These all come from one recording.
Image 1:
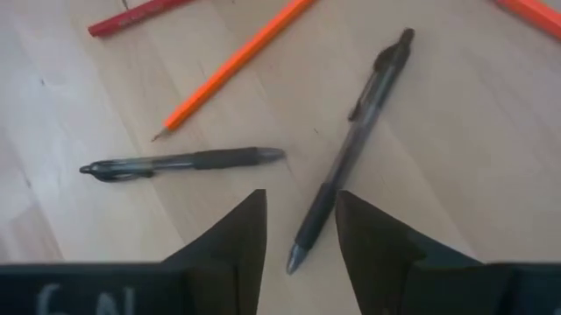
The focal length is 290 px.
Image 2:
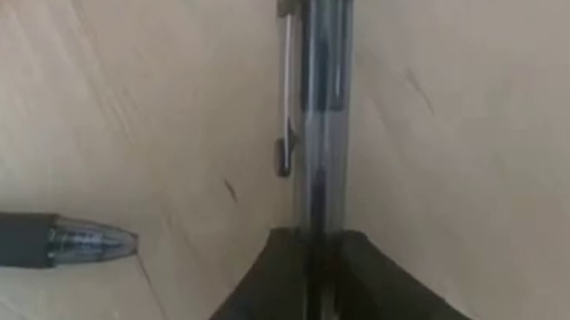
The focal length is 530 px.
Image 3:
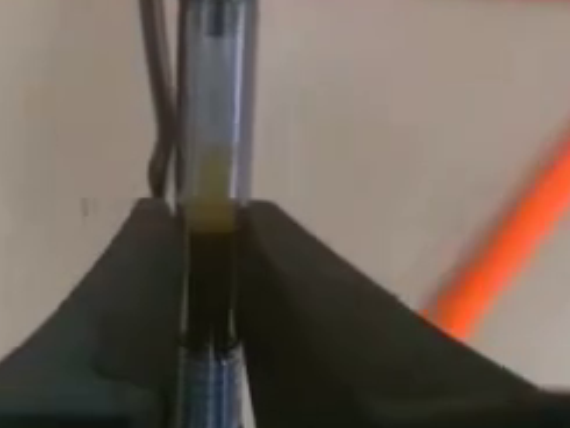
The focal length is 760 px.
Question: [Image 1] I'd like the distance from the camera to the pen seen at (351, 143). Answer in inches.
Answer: 5.8 inches

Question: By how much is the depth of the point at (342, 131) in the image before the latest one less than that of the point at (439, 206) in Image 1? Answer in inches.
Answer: 2.1 inches

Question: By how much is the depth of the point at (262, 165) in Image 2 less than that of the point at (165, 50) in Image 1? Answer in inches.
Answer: 3.6 inches

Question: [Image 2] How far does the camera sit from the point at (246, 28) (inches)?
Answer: 3.4 inches

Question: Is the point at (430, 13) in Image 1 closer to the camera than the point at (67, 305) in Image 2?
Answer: no

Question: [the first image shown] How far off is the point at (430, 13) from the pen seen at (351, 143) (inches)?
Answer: 3.0 inches

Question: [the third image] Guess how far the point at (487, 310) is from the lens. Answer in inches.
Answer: 7.0 inches

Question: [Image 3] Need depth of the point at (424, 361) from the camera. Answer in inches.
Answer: 2.8 inches

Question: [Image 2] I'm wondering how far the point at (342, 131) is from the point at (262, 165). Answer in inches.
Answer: 0.6 inches

